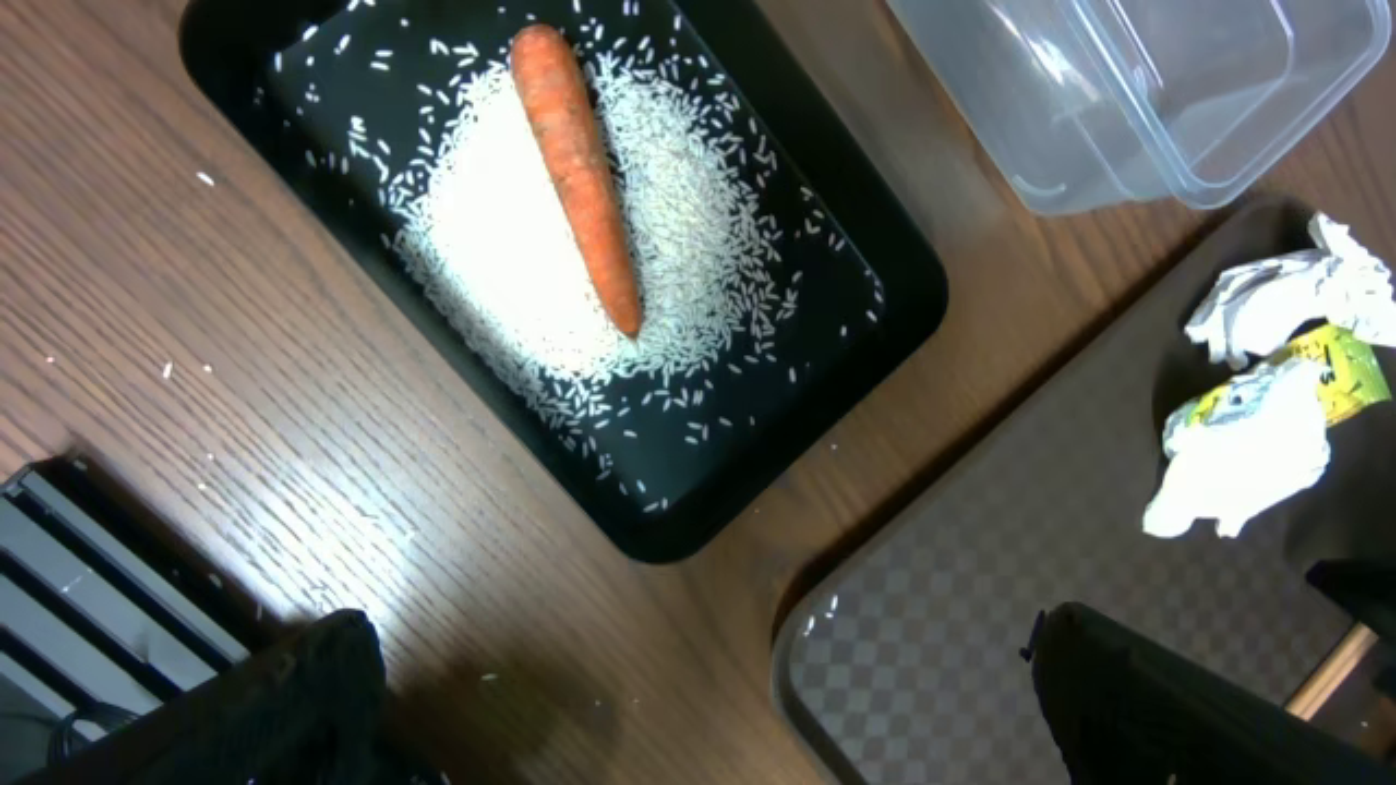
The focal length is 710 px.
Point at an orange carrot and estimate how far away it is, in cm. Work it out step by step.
Location: (550, 86)
Edges: (557, 190), (608, 171)
Size in pixels = √((608 - 557)² + (190 - 171)²) = 54 px
Actual size ≈ 2.2 cm
Distance from the camera = focal length · actual size / size in pixels = 710 · 2.2 / 54 = 28.9 cm
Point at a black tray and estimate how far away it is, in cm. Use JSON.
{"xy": [880, 275], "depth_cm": 34.3}
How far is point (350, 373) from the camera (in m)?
0.293
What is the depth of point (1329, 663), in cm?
42.8
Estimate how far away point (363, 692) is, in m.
0.092
